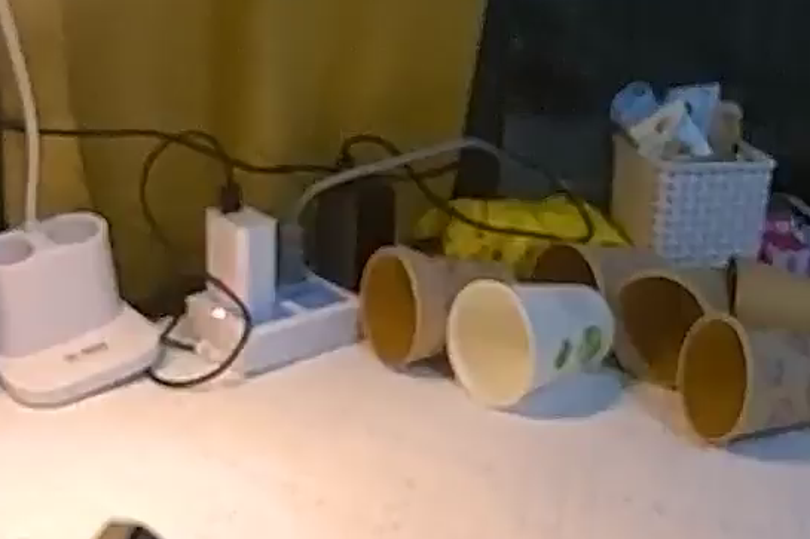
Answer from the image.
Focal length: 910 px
* **the desk lamp distance from lens (centimetres):** 50.5
* **the white cup at (516, 342) overall length (centimetres):** 10.0
* **the white cup at (516, 342) - width (centimetres):** 6.2
* **true distance the desk lamp at (63, 328) to the white cup at (516, 342) (centimetres):** 27.7
